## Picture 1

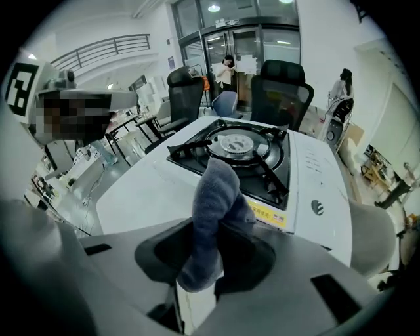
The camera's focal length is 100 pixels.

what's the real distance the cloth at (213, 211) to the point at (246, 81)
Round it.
343 centimeters
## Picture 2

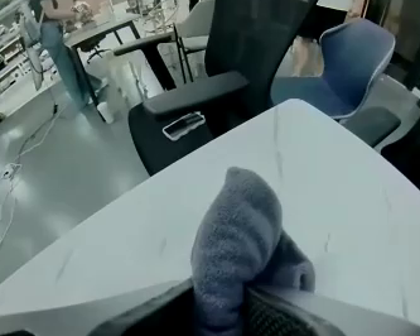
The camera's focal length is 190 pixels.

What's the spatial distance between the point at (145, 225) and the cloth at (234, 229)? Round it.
16 centimeters
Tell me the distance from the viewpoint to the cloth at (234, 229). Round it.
9 centimeters
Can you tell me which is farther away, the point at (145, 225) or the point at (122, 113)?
the point at (122, 113)
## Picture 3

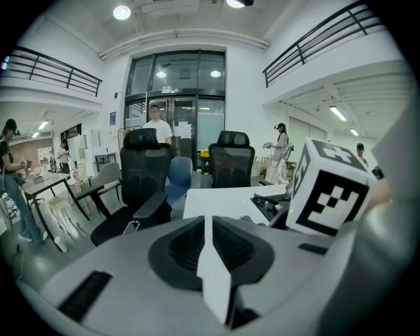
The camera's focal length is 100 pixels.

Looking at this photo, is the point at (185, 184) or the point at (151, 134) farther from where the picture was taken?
the point at (185, 184)
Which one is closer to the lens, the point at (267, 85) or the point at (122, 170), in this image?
the point at (122, 170)
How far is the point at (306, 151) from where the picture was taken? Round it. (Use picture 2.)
25 centimeters
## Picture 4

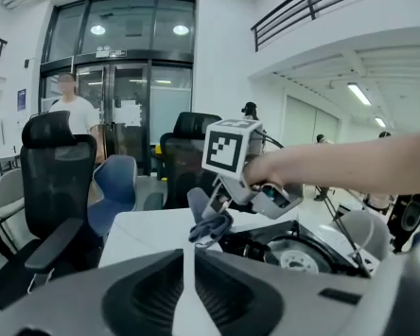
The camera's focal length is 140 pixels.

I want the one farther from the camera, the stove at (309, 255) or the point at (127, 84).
the point at (127, 84)
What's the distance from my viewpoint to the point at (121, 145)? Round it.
272 centimeters
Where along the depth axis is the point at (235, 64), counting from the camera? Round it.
287 centimeters
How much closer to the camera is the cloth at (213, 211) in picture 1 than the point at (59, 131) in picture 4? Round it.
34 centimeters
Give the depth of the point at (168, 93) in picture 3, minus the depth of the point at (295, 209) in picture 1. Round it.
251 centimeters
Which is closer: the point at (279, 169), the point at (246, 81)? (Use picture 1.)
the point at (279, 169)
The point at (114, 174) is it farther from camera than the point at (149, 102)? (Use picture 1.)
no
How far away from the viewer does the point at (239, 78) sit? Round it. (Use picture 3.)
249 centimeters
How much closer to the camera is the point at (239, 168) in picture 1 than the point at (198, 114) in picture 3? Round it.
284 centimeters
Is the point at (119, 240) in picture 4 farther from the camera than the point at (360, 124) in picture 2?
no
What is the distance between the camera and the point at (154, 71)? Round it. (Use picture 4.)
263 centimeters
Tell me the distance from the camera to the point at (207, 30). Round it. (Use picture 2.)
126 centimeters
